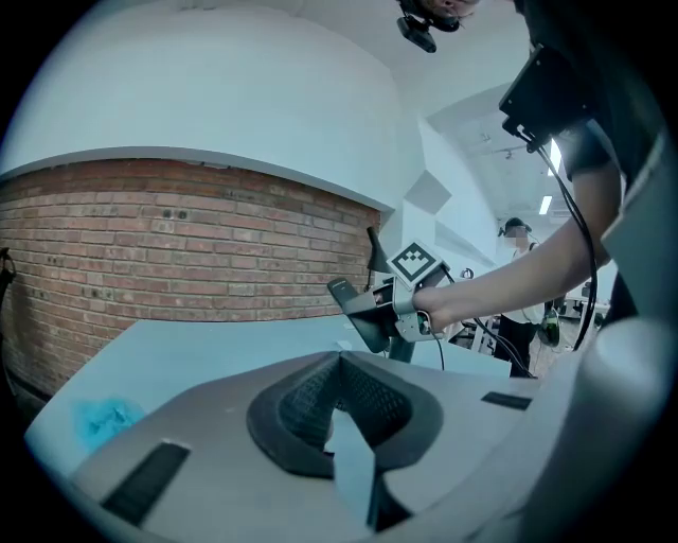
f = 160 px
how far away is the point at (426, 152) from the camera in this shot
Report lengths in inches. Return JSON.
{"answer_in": 30.3}
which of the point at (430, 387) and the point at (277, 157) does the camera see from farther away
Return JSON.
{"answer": "point at (277, 157)"}
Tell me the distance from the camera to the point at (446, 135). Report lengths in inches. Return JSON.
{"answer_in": 65.9}
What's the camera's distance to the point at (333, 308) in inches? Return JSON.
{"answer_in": 35.4}
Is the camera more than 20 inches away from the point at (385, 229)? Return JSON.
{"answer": true}
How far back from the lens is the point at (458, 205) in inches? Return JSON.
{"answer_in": 62.7}
